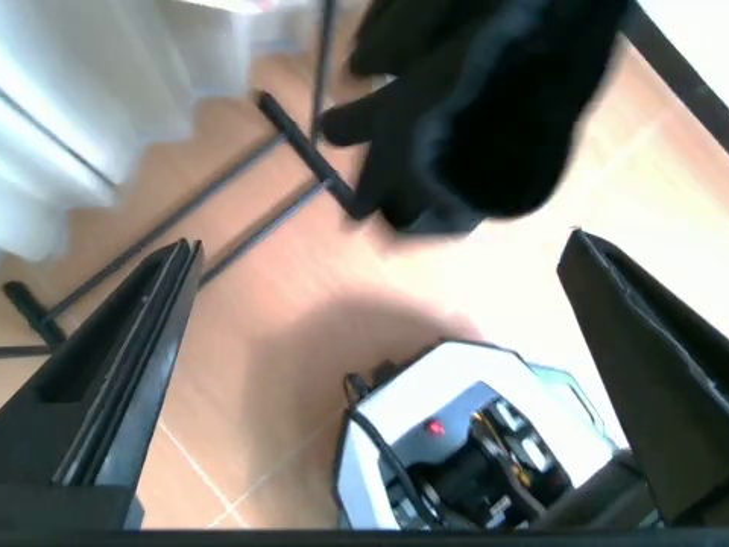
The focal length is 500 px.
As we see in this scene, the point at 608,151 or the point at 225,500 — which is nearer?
the point at 225,500

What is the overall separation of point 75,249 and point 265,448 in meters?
0.66

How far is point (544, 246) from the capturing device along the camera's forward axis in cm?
134.7

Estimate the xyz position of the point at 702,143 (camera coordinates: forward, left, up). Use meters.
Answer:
(1.485, -0.984, 0.380)

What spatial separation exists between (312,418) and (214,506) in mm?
296

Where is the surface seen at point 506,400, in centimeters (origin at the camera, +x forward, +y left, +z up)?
(104.8, -29.3, -26.4)

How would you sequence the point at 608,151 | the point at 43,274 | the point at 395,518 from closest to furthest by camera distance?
1. the point at 395,518
2. the point at 43,274
3. the point at 608,151

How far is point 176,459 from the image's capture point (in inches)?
44.59

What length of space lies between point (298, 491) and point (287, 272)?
1.708 feet

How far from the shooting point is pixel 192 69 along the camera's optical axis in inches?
44.22

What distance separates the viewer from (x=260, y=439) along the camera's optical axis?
3.819 feet

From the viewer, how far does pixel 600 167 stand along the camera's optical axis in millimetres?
1422

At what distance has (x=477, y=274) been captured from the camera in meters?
1.31

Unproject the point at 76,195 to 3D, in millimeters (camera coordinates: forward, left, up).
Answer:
(1072, 641, 175)

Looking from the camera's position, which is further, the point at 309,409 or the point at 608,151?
the point at 608,151

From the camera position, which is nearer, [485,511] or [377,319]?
[485,511]

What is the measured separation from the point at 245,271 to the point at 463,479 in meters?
0.69

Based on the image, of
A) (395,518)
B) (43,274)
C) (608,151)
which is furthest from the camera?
(608,151)

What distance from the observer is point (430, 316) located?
127.0cm

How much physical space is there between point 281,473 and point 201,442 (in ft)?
0.66

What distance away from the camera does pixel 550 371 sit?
1.05 meters

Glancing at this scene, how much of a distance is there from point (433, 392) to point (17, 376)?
0.95 metres

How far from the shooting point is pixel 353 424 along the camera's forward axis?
0.94 m
